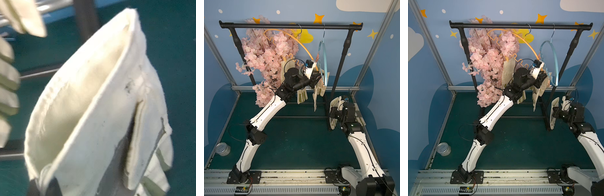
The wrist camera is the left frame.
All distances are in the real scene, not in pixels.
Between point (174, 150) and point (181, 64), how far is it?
That's roughly 0.145 metres.
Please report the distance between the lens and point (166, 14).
It's about 0.458 metres away.
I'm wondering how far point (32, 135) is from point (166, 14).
They're about 0.430 metres apart.
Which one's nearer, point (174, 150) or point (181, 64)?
Point (174, 150) is the nearer one.
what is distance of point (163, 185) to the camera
That's 0.311 metres.
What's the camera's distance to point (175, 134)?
Estimated at 0.350 metres.
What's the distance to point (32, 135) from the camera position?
About 0.113 metres from the camera.
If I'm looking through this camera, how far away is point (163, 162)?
Somewhere near 0.313 metres.
